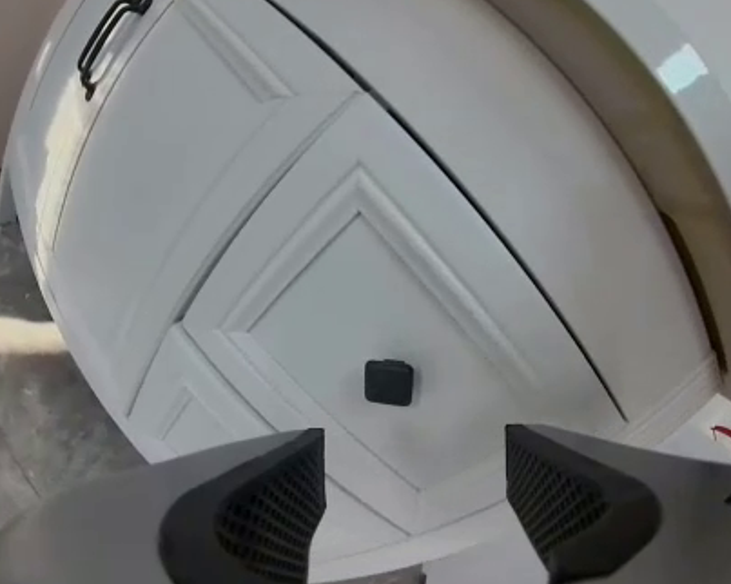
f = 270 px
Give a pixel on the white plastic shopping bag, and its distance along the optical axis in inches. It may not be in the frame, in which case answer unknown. unknown
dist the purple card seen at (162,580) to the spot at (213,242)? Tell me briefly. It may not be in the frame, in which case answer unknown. unknown
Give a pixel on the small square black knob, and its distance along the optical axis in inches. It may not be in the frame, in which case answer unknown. (389,379), 7.2 inches
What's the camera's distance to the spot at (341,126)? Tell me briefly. Depth: 6.3 inches.
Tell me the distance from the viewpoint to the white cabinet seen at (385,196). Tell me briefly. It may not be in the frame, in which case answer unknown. About 6.4 inches.
